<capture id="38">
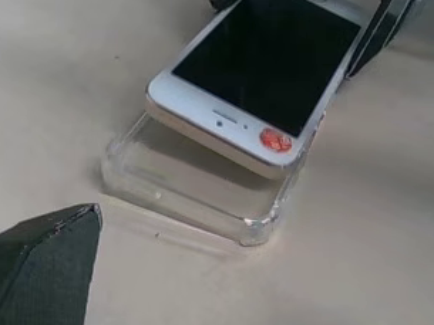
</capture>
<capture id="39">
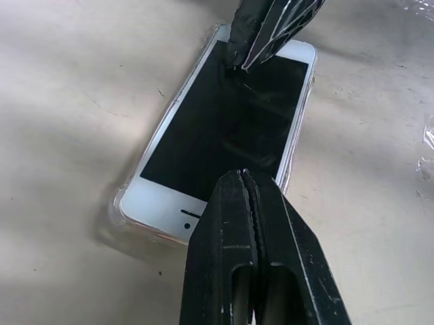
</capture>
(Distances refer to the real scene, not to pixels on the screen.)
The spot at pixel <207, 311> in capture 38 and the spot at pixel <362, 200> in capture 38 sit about 7.0 cm from each other.
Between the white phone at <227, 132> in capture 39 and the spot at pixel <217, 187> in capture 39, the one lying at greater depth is the white phone at <227, 132> in capture 39.
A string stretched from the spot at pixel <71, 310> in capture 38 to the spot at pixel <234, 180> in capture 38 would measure 10.6 cm.
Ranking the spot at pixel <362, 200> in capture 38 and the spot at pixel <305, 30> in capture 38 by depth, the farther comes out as the spot at pixel <305, 30> in capture 38.
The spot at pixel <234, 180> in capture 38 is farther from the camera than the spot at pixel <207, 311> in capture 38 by 3.9 cm.
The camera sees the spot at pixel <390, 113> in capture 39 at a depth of 14.5 cm.
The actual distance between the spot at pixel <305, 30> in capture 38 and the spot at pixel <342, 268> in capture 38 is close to 11.1 cm.
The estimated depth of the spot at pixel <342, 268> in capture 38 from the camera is 16.5 cm.
